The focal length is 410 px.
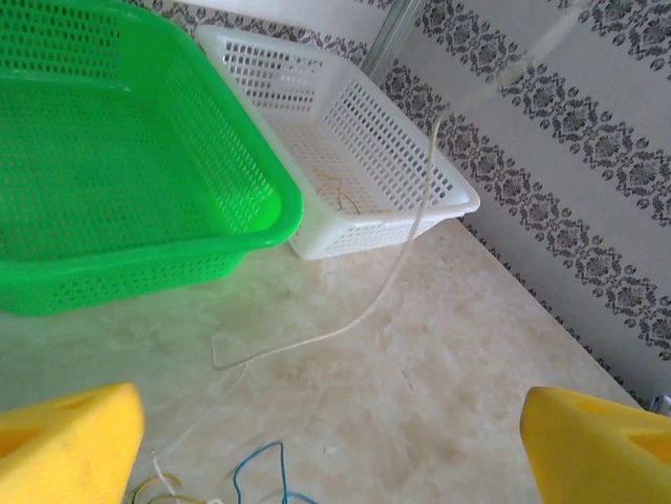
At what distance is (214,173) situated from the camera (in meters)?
0.440

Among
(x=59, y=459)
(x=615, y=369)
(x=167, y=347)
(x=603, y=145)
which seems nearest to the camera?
(x=59, y=459)

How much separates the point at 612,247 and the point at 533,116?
23.2 centimetres

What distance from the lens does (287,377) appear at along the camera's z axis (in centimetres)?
35.5

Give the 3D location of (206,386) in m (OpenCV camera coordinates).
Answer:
(-0.095, 0.102, 0.319)

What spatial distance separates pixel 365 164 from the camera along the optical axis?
2.036ft

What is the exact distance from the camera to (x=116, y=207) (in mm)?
389

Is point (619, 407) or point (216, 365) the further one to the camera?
point (216, 365)

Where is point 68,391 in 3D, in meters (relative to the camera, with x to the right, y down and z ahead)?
(-0.176, 0.092, 0.276)

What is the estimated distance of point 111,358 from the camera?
30.3 cm

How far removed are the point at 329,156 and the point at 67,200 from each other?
0.359 m

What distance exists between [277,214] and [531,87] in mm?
502

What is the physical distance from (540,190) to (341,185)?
331 millimetres

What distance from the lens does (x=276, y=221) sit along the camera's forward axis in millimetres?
344

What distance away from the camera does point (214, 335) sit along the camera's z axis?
351 mm

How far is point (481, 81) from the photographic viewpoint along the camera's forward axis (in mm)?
686

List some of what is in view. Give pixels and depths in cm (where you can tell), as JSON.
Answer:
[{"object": "tan cable", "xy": [341, 195]}, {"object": "white basket", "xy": [440, 184], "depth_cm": 54.3}, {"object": "table", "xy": [398, 273], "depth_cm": 51.8}]

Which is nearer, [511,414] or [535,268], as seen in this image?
[511,414]
